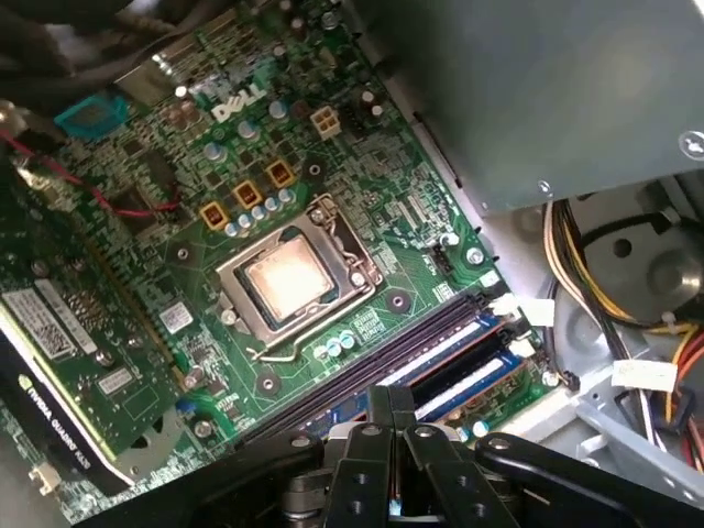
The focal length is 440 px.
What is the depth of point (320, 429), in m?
0.195
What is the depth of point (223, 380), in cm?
21.2
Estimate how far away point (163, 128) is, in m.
0.206
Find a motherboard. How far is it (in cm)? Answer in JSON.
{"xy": [260, 253], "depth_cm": 20.5}
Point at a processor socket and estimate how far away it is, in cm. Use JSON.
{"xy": [294, 279], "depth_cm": 20.6}
